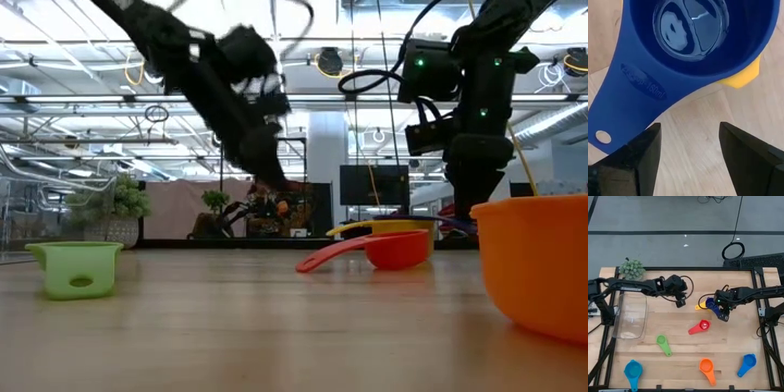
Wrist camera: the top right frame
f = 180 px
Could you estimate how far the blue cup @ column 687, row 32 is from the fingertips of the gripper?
2.3 in
